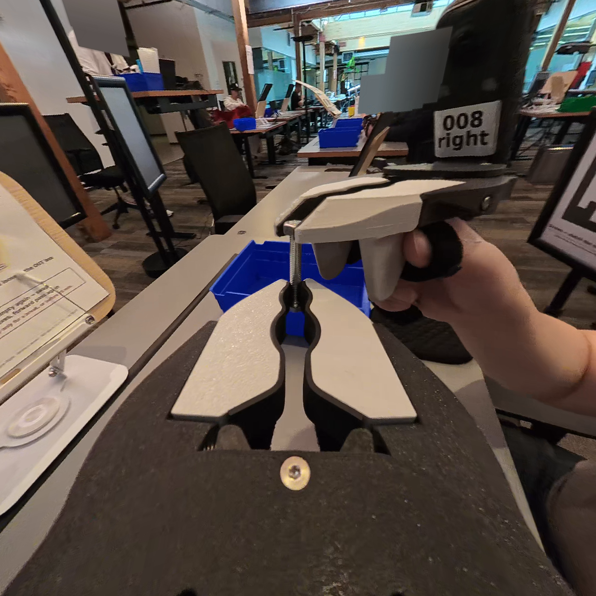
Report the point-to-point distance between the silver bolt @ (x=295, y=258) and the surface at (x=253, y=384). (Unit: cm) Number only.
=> 6.6
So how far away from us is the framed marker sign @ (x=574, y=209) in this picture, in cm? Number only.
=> 58.0
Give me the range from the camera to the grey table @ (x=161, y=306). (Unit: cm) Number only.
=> 59.4
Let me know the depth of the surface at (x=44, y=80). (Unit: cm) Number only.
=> 352.6
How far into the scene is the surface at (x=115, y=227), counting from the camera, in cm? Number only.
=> 287.6
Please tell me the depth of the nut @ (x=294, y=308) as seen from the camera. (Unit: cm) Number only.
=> 13.0
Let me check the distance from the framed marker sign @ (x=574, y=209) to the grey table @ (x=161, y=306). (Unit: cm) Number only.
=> 99.0
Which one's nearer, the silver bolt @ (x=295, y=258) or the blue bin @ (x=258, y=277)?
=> silver bolt
